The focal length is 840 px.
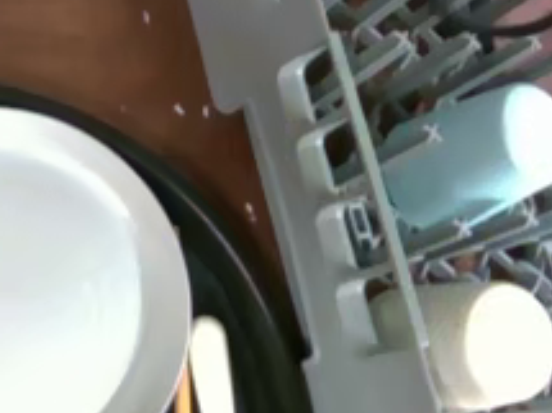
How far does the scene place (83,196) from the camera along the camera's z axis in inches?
16.81

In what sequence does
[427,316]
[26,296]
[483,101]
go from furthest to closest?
[483,101] → [427,316] → [26,296]

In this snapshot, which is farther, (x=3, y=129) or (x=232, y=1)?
(x=232, y=1)

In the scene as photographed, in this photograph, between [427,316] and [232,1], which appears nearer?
[427,316]

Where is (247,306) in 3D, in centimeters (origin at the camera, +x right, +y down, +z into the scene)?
(-1.7, 5.4, 45.2)

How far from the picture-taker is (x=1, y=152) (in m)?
0.407

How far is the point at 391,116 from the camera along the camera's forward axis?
0.553m

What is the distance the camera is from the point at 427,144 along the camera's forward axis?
0.448m

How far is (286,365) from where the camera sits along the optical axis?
44.7cm

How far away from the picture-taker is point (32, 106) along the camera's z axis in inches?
16.22

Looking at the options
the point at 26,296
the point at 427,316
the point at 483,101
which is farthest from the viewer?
the point at 483,101

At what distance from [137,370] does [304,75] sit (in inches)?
6.96

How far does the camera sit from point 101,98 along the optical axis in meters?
0.459

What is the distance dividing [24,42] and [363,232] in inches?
8.21

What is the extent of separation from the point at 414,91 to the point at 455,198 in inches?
4.28

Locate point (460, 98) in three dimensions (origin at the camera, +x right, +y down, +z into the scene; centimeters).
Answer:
(12.1, -7.2, 58.2)

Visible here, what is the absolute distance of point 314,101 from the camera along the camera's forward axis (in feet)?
1.459

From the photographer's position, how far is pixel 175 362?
0.410 metres

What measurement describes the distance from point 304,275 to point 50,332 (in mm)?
135

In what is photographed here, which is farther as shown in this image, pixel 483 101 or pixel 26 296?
pixel 483 101

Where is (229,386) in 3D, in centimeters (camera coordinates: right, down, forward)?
(-2.5, 9.4, 43.6)

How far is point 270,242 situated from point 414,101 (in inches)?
6.01

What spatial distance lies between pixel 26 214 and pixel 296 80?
0.512ft
